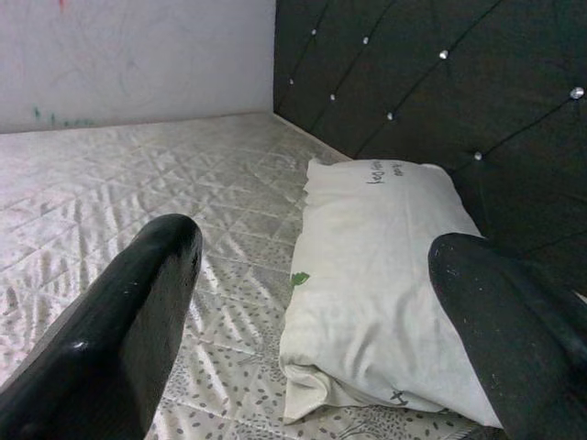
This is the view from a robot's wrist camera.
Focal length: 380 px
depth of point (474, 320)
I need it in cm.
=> 8.2 centimetres
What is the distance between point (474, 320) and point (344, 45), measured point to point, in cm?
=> 110.4 centimetres
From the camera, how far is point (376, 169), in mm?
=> 693 millimetres
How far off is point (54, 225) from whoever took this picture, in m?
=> 0.732 metres
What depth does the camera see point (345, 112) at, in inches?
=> 43.6 inches
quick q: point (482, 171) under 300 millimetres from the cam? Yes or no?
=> no
